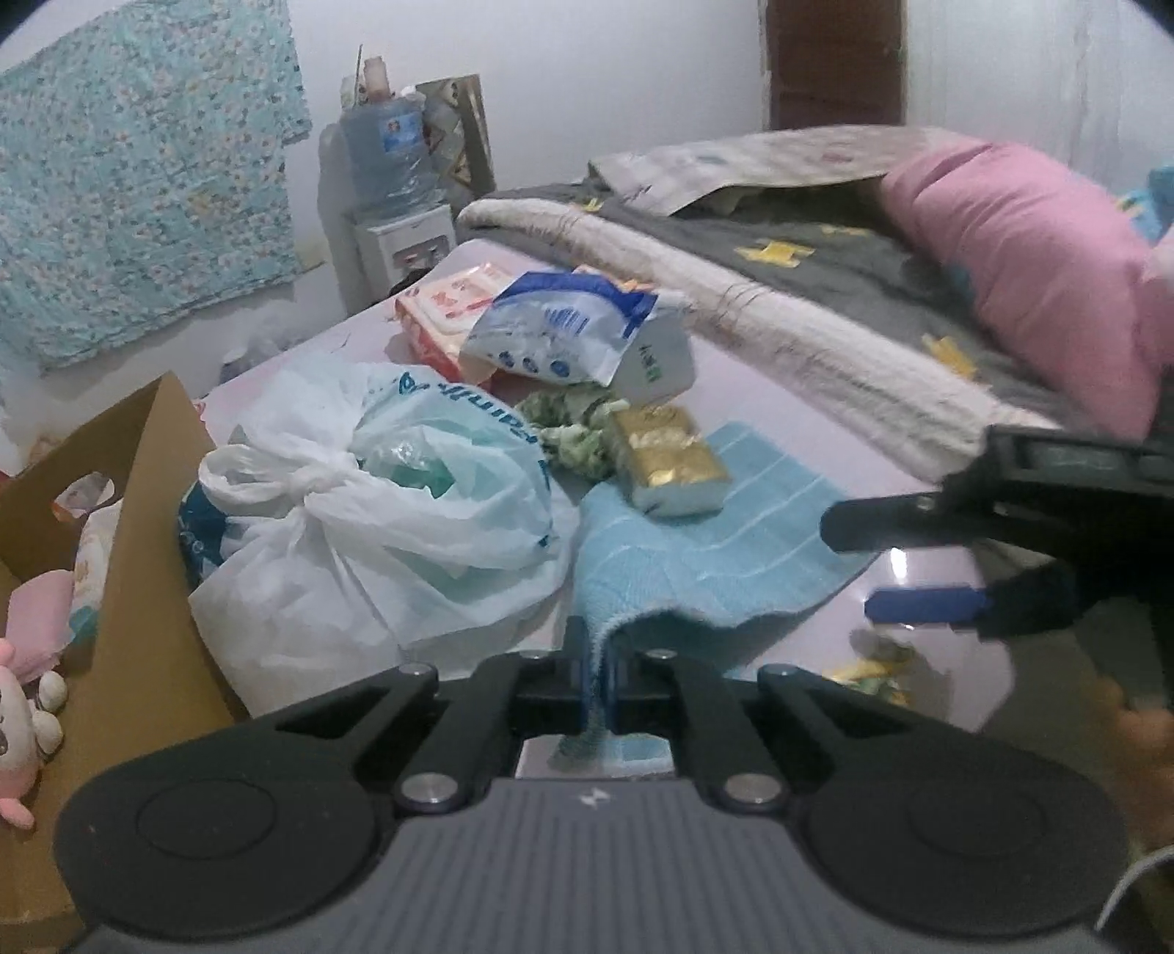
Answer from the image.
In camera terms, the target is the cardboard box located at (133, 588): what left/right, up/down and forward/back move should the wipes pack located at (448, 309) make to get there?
left 0.080m; down 0.208m; back 0.274m
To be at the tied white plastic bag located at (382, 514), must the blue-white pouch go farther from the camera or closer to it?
closer
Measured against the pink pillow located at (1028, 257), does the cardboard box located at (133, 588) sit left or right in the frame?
left
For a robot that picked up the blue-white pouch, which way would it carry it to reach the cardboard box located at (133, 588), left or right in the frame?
left
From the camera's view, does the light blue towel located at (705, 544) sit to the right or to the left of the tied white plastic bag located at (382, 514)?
right
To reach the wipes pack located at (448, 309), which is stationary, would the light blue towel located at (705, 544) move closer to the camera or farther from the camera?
farther
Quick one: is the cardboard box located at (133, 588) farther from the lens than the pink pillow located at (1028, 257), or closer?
closer
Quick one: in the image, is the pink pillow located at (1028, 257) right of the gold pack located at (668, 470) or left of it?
right
